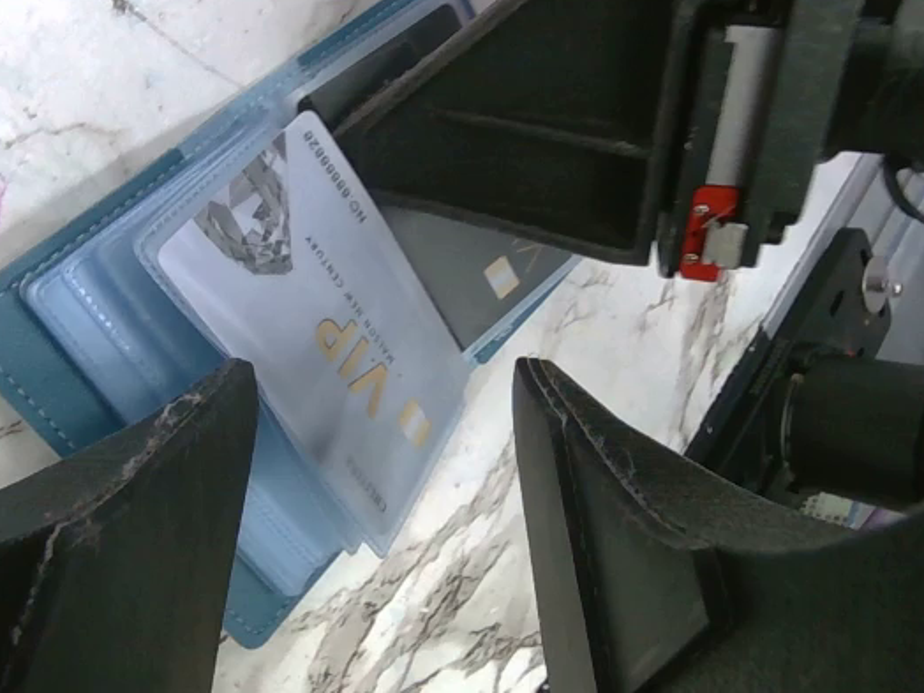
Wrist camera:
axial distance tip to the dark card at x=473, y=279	2.2 in
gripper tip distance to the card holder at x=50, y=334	2.6 in
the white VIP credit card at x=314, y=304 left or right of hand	left
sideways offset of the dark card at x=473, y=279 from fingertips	0.8 in right
